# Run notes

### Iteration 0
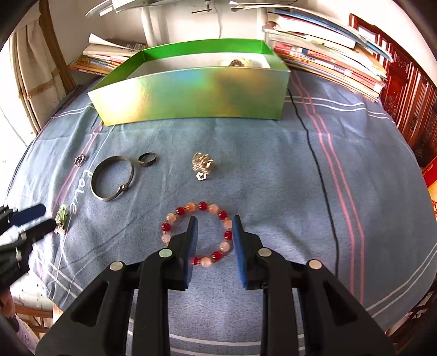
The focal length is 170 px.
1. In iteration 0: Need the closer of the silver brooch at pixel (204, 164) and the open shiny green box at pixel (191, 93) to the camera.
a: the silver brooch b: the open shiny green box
a: the silver brooch

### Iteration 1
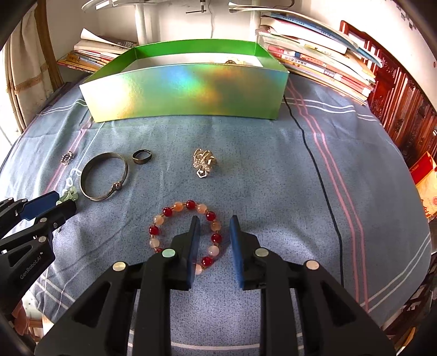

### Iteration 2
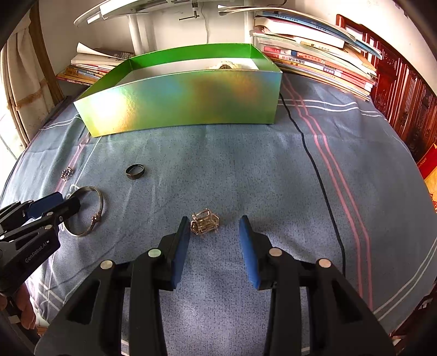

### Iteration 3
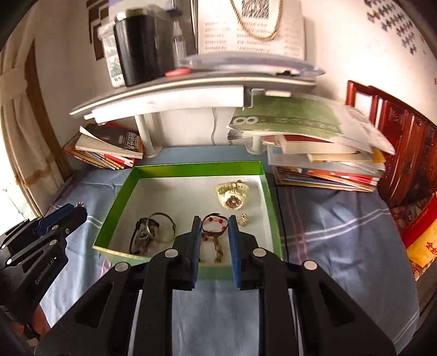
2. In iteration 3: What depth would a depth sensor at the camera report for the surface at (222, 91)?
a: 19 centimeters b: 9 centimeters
a: 19 centimeters
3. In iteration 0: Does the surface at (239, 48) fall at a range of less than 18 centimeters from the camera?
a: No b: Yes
a: No
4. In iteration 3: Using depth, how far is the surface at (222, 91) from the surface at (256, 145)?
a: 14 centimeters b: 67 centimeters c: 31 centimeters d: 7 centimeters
c: 31 centimeters
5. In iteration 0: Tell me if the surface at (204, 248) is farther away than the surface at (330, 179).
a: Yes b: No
b: No
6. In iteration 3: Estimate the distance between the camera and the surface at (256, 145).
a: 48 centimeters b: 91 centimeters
a: 48 centimeters
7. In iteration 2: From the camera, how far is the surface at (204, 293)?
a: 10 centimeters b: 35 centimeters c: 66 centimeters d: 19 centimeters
a: 10 centimeters
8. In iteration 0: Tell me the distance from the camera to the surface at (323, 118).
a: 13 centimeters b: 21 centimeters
b: 21 centimeters
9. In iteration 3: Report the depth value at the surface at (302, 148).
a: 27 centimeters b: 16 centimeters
a: 27 centimeters
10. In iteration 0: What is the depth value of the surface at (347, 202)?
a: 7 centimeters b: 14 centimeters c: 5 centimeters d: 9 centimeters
b: 14 centimeters
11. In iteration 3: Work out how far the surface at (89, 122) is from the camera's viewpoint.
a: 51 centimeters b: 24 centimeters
a: 51 centimeters
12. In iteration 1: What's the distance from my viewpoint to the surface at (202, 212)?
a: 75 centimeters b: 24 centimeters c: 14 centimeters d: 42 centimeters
c: 14 centimeters
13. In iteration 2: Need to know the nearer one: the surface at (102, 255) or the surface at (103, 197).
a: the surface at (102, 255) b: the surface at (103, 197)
a: the surface at (102, 255)
